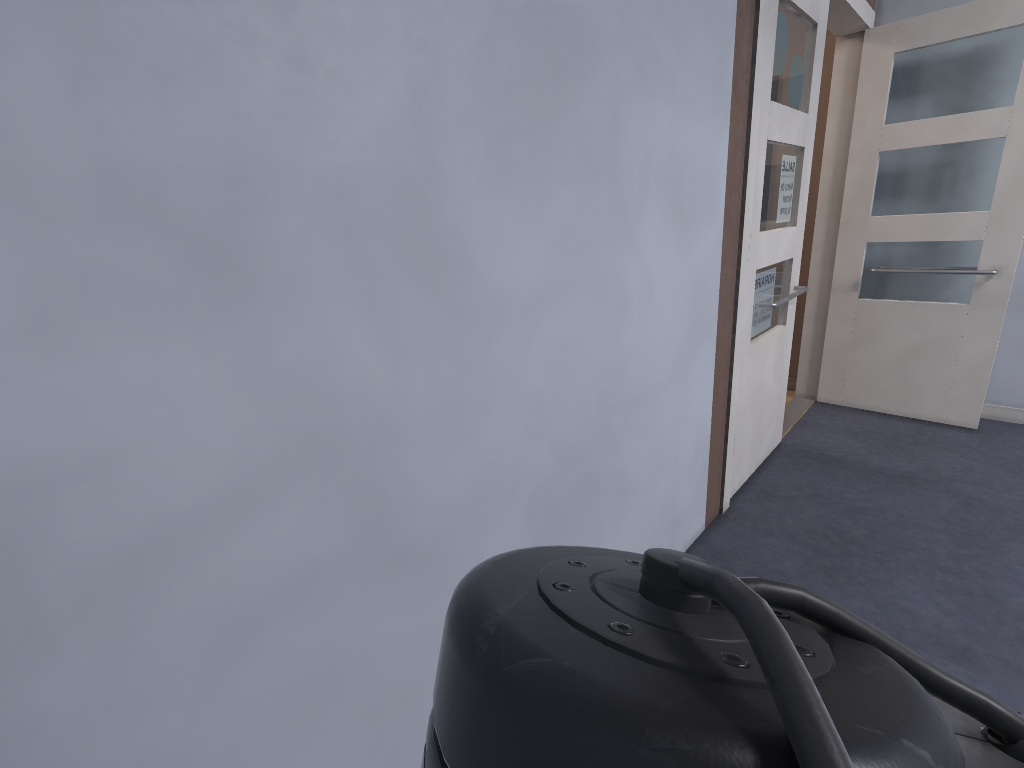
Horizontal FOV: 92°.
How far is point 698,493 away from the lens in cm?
191.3

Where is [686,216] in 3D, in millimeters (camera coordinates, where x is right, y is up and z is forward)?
(511, 490, 1460)

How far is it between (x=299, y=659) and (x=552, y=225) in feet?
2.92

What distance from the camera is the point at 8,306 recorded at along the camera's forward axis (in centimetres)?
47.1

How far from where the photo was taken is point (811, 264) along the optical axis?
3077 mm

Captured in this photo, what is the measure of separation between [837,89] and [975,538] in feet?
7.84

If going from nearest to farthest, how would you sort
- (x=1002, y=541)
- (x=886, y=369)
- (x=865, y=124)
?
(x=1002, y=541) → (x=865, y=124) → (x=886, y=369)

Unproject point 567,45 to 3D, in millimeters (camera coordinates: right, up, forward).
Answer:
(108, 660, 971)

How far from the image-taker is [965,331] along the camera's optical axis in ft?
8.61

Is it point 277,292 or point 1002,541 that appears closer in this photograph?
point 277,292

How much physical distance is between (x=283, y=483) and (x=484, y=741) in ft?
2.29

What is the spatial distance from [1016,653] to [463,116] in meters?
2.00

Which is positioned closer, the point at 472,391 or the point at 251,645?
the point at 251,645

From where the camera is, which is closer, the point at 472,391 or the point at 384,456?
the point at 384,456

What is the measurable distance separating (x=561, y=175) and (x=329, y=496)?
29.75 inches

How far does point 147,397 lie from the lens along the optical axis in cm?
56.3

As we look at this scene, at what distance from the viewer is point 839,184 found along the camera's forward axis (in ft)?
9.43

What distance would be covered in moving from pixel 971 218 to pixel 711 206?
1.93 m

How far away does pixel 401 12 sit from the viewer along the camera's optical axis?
27.94 inches

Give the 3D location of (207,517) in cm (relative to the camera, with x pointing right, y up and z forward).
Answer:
(-38.5, -16.9, 63.1)

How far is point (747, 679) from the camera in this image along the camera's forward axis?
8.2 centimetres

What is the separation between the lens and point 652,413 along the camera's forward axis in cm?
150.9

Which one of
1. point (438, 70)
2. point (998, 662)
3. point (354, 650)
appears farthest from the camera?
point (998, 662)
